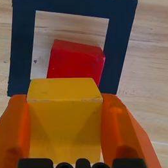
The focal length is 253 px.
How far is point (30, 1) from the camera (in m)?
0.212
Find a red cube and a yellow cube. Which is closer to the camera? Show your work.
Red cube: pixel (75, 60), depth ≈ 18.5 cm
Yellow cube: pixel (63, 117), depth ≈ 13.8 cm
Compare the depths: 13.8 < 18.5
Closer to the camera: yellow cube
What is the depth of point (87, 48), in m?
0.205
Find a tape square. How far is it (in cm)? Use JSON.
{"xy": [20, 38], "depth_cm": 22.4}
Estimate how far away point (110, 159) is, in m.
0.116
